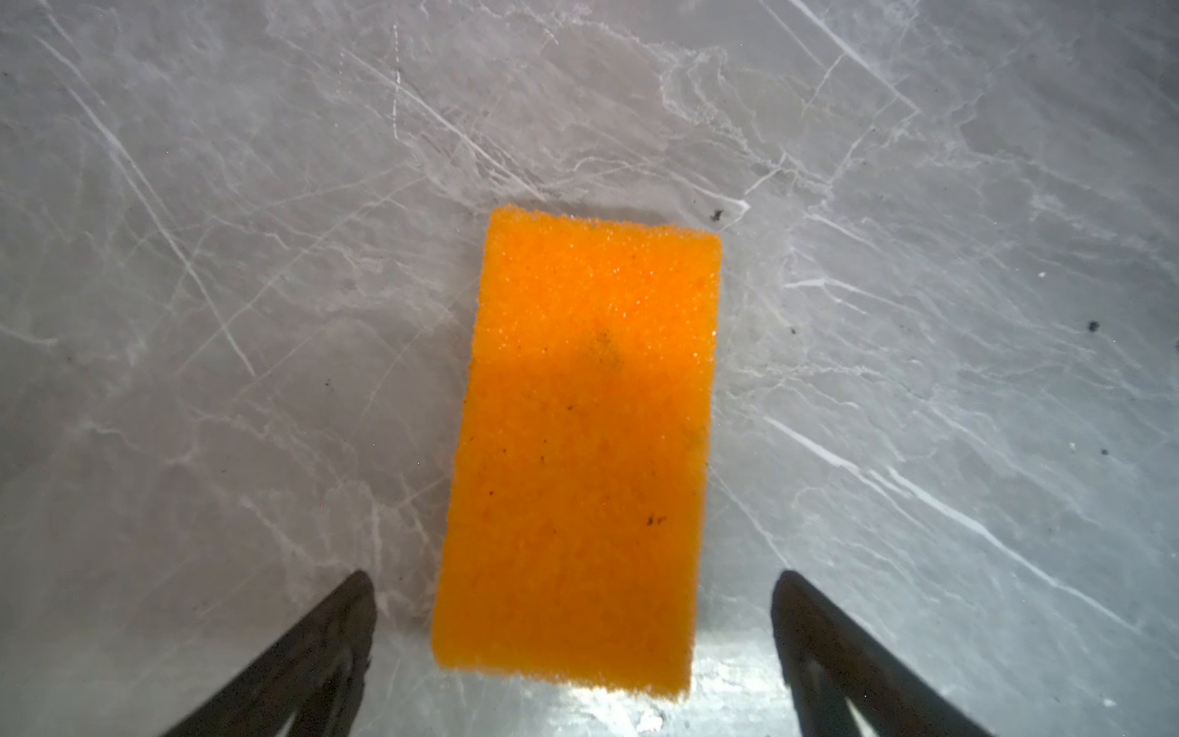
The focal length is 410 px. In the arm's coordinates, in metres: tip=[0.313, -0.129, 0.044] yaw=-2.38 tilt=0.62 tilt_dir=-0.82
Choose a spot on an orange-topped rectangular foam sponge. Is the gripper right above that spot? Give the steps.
Orange-topped rectangular foam sponge: at (571, 551)
Where the gripper would land: (570, 577)
Offset right in the image: about 0.001 m
Offset up in the image: about 0.006 m
Image right, in the arm's axes = (cos(yaw), sin(yaw)) = (cos(-2.38), sin(-2.38)) = (-0.724, -0.690)
Image up, in the arm's axes = (-sin(yaw), cos(yaw)) = (0.690, -0.724)
Move = offset right * image right + offset up * image up = 0.001 * (-0.724, -0.690) + 0.006 * (0.690, -0.724) = (0.003, -0.005) m
Goal = tip + move = (0.313, -0.129) + (0.003, -0.005) = (0.316, -0.134) m
Length of the move = sqrt(0.003^2 + (-0.005)^2) = 0.006 m
Lined up (within 0.02 m)? 0.006 < 0.02, so yes
